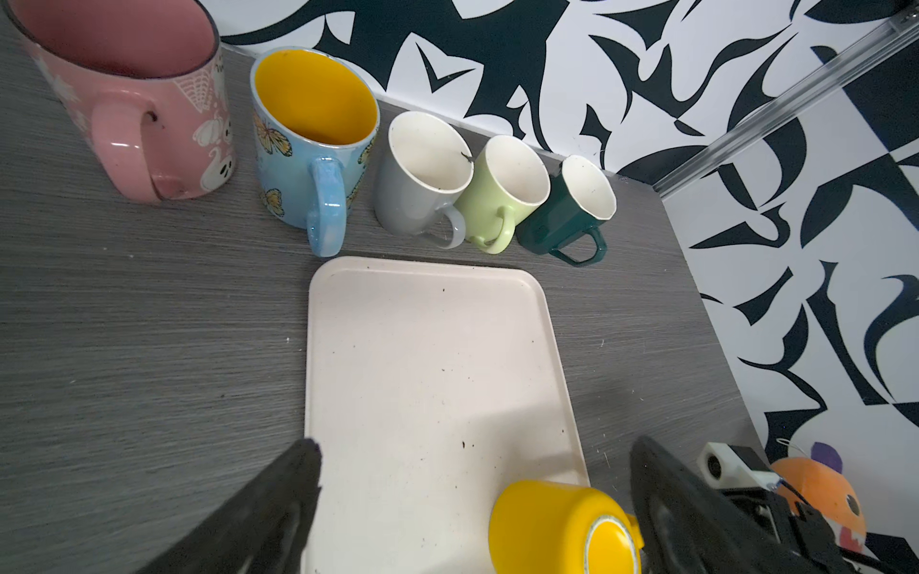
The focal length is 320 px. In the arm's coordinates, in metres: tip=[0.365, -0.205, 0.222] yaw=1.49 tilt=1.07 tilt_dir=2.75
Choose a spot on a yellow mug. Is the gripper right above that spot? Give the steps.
Yellow mug: at (560, 529)
Spot straight below the gripper: (341, 466)
Offset right in the picture ≈ 0.139 m
Offset up in the picture ≈ -0.037 m
Picture right, in the arm's axes = (cos(yaw), sin(yaw)) = (cos(1.49), sin(1.49)) = (0.081, 0.997)
Picture up, in the arm's axes = (-sin(yaw), cos(yaw)) = (-0.997, 0.081)
Move = offset right × picture right + offset up × picture up = 0.139 × (0.081, 0.997) + (-0.037) × (-0.997, 0.081) = (0.048, 0.136) m
Target = tip + move = (0.365, -0.205) + (0.048, 0.136) = (0.413, -0.069) m
Distance to move = √(0.048² + 0.136²) = 0.144 m
Lined up (within 0.02 m)? 0.144 ≥ 0.02, so no
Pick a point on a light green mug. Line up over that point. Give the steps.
Light green mug: at (502, 202)
Spot straight below the gripper: (341, 466)
Offset right in the picture ≈ 0.096 m
Offset up in the picture ≈ 0.214 m
Picture right, in the arm's axes = (cos(yaw), sin(yaw)) = (cos(1.49), sin(1.49)) = (0.081, 0.997)
Picture up, in the arm's axes = (-sin(yaw), cos(yaw)) = (-0.997, 0.081)
Move = offset right × picture right + offset up × picture up = 0.096 × (0.081, 0.997) + 0.214 × (-0.997, 0.081) = (-0.206, 0.113) m
Target = tip + move = (0.365, -0.205) + (-0.206, 0.113) = (0.159, -0.092) m
Distance to move = √((-0.206)² + 0.113²) = 0.235 m
Lined up to begin with (within 0.02 m)? 0.235 ≥ 0.02, so no
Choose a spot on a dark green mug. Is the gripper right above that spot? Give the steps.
Dark green mug: at (579, 206)
Spot straight below the gripper: (341, 466)
Offset right in the picture ≈ 0.182 m
Offset up in the picture ≈ 0.229 m
Picture right, in the arm's axes = (cos(yaw), sin(yaw)) = (cos(1.49), sin(1.49)) = (0.081, 0.997)
Picture up, in the arm's axes = (-sin(yaw), cos(yaw)) = (-0.997, 0.081)
Move = offset right × picture right + offset up × picture up = 0.182 × (0.081, 0.997) + 0.229 × (-0.997, 0.081) = (-0.214, 0.200) m
Target = tip + move = (0.365, -0.205) + (-0.214, 0.200) = (0.151, -0.005) m
Distance to move = √((-0.214)² + 0.200²) = 0.293 m
Lined up (within 0.02 m)? 0.293 ≥ 0.02, so no
